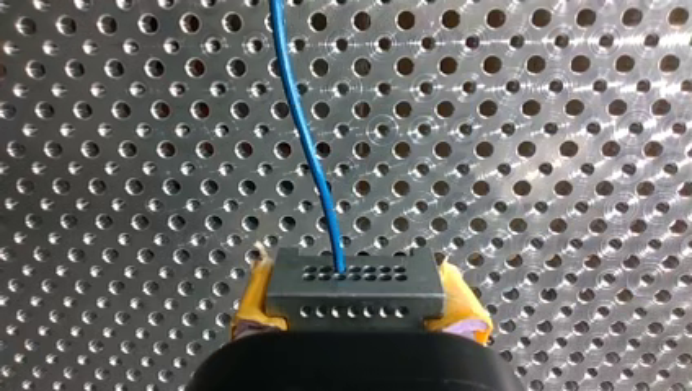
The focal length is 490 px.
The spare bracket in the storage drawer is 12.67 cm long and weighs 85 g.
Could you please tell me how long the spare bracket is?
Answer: 12.67 cm
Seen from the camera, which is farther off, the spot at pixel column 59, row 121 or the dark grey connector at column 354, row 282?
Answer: the spot at pixel column 59, row 121
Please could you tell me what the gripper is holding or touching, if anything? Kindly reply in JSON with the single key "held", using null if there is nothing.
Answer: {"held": "dark grey block with rows of small holes and a blue cable"}
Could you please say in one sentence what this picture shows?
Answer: A dark grey block with rows of small holes and a blue cable is seen between yellow-orange pieces at the bottom of the view, above a shiny perforated metal surface.
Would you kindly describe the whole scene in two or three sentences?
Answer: A shiny metal surface covered in round holes fills the background. A blue cable runs down from the top edge to a dark grey block with rows of small holes. The block sits between two yellow-orange pieces, with a rounded black shape at the bottom edge.
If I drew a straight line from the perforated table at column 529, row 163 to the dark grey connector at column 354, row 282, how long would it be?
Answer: approximately 162 mm
